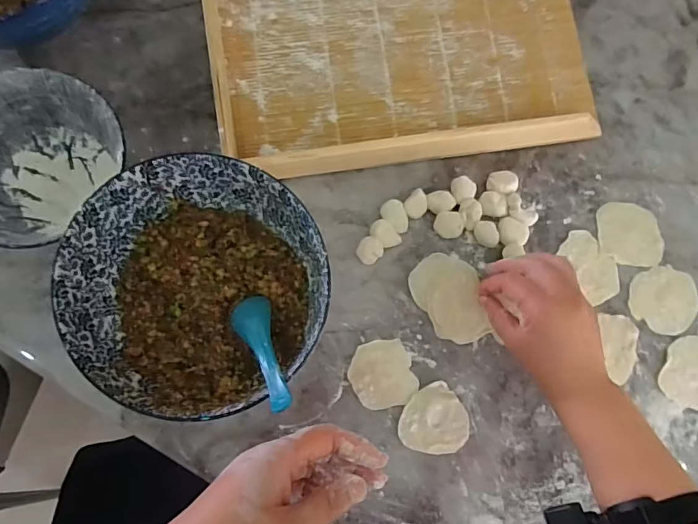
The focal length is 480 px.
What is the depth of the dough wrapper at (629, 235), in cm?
50.8
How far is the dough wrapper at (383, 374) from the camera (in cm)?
47.7
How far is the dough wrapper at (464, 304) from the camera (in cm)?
48.5
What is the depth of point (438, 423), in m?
0.472
